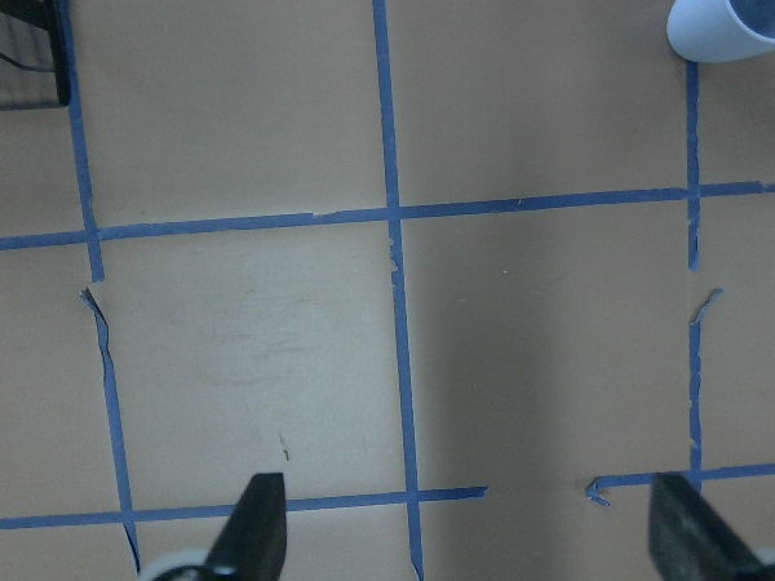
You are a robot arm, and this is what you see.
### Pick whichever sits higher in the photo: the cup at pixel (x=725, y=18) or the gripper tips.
the cup at pixel (x=725, y=18)

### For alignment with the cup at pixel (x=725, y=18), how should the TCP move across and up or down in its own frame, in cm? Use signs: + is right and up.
(17.7, 19.1)

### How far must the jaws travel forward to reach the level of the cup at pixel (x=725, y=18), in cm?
23.5

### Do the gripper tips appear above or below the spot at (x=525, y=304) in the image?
below

